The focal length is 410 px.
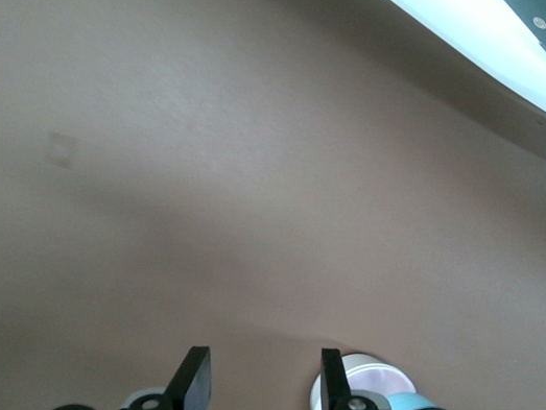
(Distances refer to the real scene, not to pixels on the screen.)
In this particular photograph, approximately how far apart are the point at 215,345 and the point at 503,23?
469 millimetres

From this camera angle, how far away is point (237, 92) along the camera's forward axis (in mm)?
392

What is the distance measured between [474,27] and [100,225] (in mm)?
435

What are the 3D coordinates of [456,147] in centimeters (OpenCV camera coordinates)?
(20.8, -6.5, 45.1)

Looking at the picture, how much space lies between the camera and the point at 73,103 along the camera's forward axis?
0.365m

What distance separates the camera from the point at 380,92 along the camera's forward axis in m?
0.421

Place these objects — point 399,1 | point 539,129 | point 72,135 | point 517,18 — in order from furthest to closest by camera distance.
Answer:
point 539,129, point 517,18, point 399,1, point 72,135

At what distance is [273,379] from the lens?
17.81 inches

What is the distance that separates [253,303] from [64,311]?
184mm

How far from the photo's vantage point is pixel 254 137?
40.3 cm

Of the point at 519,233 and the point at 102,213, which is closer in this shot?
the point at 102,213

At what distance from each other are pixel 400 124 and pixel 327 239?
14.7 centimetres

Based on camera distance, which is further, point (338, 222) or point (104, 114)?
point (338, 222)

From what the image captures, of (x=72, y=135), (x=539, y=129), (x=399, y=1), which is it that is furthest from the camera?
(x=539, y=129)

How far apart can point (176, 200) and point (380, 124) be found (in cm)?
22.5

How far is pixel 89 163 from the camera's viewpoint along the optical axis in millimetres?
376

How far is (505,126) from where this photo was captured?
459 millimetres

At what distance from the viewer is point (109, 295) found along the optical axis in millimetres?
400

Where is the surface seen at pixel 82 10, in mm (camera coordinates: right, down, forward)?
(-162, -166, 355)

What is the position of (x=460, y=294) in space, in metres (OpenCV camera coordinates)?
(0.233, 0.111, 0.488)

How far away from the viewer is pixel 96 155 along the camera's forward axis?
0.376 meters

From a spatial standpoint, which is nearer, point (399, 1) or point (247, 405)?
point (399, 1)

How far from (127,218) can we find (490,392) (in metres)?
0.516
